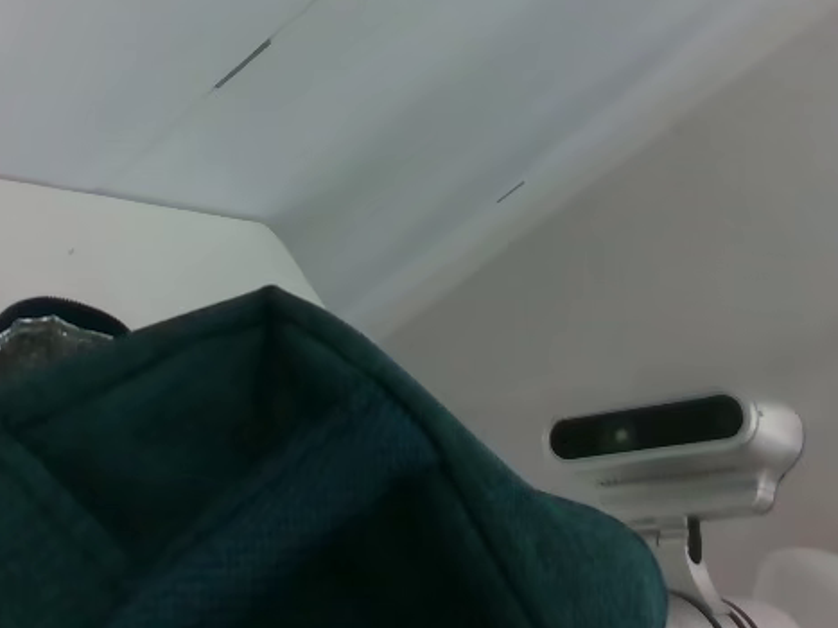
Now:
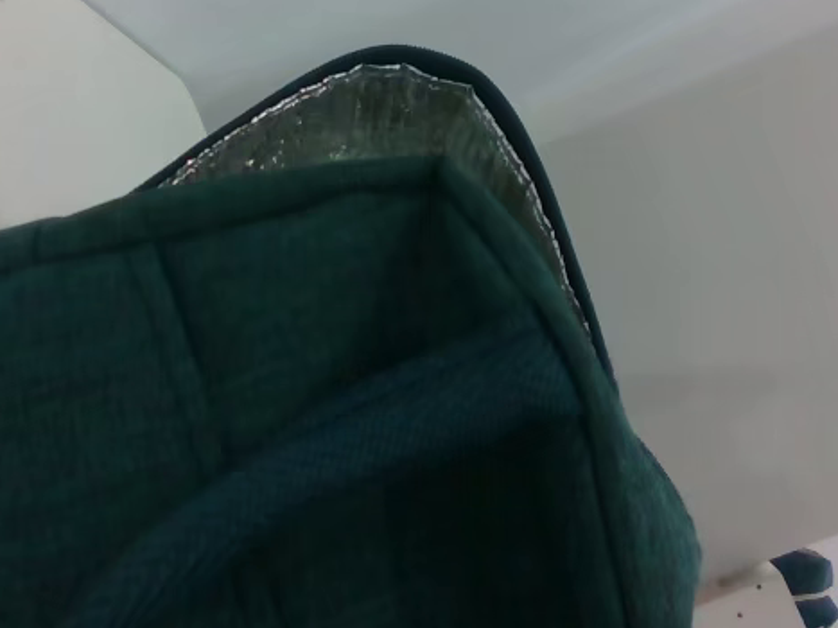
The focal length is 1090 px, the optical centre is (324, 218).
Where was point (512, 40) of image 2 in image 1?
[573, 82]
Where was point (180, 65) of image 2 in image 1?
[257, 212]
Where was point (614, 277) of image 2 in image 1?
[756, 257]
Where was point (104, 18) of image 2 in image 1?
[174, 206]
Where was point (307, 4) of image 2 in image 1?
[357, 129]
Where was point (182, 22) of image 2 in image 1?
[245, 183]
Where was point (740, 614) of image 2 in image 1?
out of view
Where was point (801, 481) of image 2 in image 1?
out of view
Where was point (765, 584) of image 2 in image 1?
out of view
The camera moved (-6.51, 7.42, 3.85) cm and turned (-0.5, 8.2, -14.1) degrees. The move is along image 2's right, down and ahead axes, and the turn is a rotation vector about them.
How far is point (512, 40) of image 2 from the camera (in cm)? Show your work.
Same point in image 1: (573, 82)
Lens distortion: small
With the camera's turn undone = (573, 82) rotated by (0.5, -8.2, 14.1) degrees = (441, 120)
Parallax in y = 120 - 40 = 80 px
Pixels from centre = 120 - 218 = -98 px
Depth = (focal length × move down - pixels from centre × move ahead) / parallax = (1090 × 7.42 - (-98) × 3.85) / 80 = (8087.8 - (-377.3)) / 80 = 8465.1 / 80 = 105.8 cm
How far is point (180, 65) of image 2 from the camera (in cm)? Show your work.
Same point in image 1: (257, 212)
Lens distortion: small
With the camera's turn undone = (257, 212) rotated by (0.5, -8.2, 14.1) degrees = (104, 167)
Parallax in y = 167 - 65 = 102 px
Pixels from centre = 167 - 218 = -51 px
Depth = (focal length × move down - pixels from centre × move ahead) / parallax = (1090 × 7.42 - (-51) × 3.85) / 102 = (8087.8 - (-196.35)) / 102 = 8284.15 / 102 = 81.2 cm
